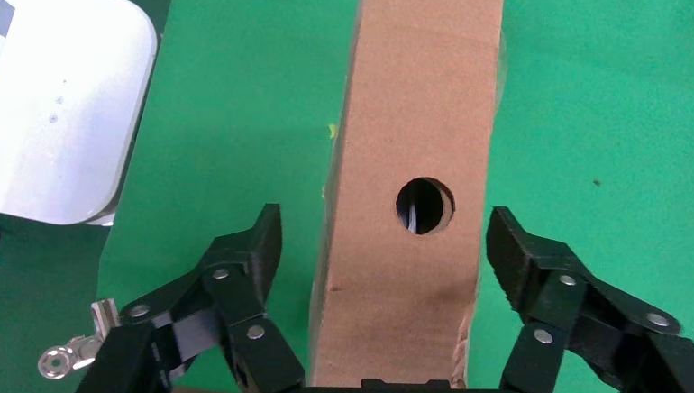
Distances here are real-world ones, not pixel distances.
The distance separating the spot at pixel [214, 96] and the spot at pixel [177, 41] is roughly 2.6 in.
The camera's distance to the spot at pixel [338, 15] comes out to 15.1 in.
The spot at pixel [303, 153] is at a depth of 14.7 in.
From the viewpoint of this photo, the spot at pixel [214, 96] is 14.9 in away.
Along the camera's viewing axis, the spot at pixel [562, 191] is 14.4 in out.
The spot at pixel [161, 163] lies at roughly 14.8 in from the camera.
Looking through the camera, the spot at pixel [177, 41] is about 15.2 in away.
